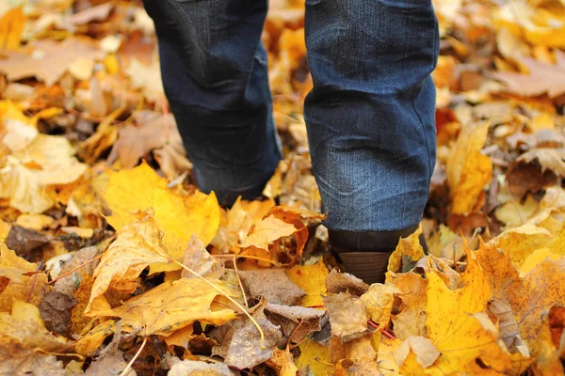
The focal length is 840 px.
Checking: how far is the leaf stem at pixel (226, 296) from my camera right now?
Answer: 80.5 cm.
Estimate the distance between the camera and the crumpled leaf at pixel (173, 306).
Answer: 80.3 cm.
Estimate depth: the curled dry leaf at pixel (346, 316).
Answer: 80.1 cm.
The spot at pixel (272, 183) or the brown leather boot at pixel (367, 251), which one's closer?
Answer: The brown leather boot at pixel (367, 251).
